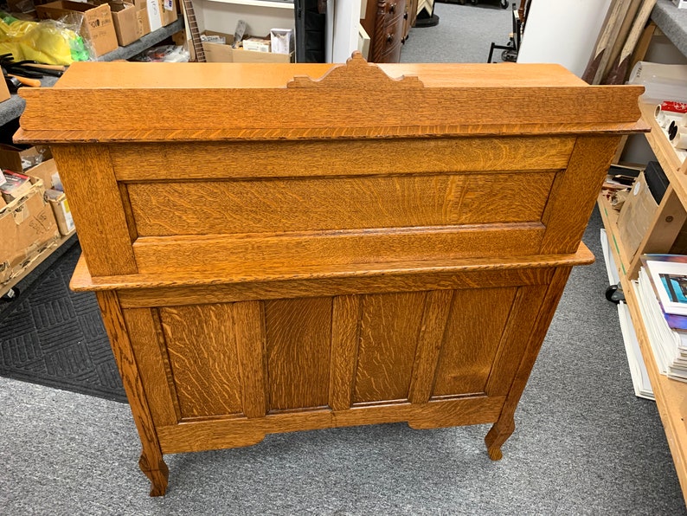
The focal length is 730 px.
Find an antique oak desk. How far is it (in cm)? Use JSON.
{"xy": [327, 237], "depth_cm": 133.6}
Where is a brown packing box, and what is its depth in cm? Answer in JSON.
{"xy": [238, 53], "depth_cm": 308.8}
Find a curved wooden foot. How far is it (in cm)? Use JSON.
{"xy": [155, 475], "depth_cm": 169.4}
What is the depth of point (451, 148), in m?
1.258
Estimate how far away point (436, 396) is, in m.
1.693
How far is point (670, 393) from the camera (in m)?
1.778
